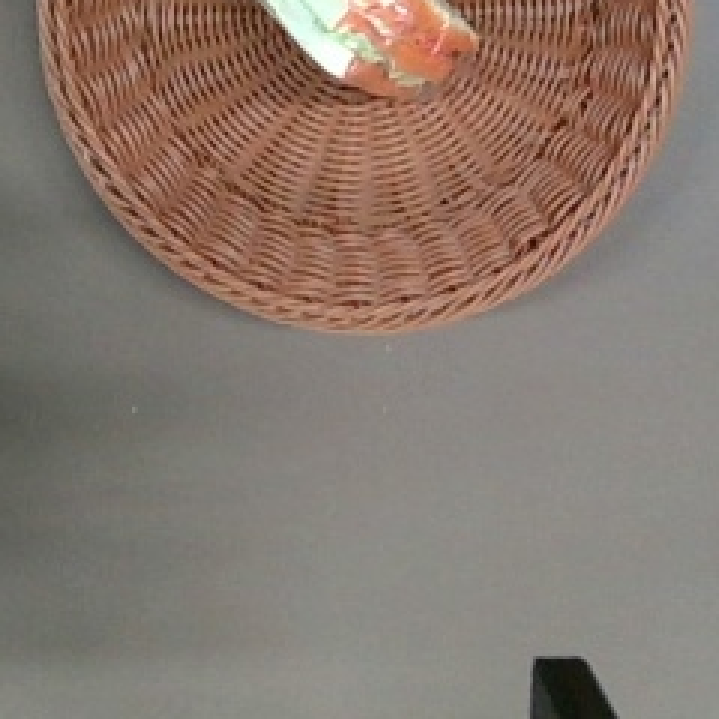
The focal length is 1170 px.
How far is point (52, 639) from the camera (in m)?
0.65
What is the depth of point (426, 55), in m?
0.47
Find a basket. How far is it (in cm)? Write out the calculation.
Location: (322, 205)
Edge pixels: (40, 0), (687, 0)
Size in pixels = 687 - 40 = 647 px
Physical size ≈ 28.8 cm
Depth = focal length * physical size / size in pixels = 1170 * 28.8 / 647 = 52.1 cm
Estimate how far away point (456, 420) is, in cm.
61.3
